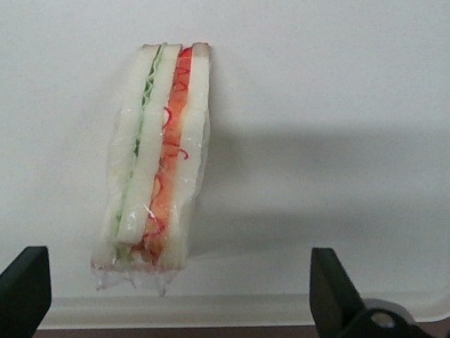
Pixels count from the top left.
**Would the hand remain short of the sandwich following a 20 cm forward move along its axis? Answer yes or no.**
No.

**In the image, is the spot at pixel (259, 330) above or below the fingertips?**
Below.

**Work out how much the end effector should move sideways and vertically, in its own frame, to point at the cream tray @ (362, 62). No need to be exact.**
11 cm right / 6 cm up.

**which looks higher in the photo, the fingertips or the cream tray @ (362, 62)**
The cream tray @ (362, 62).

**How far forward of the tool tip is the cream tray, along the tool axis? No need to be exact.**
15 cm.

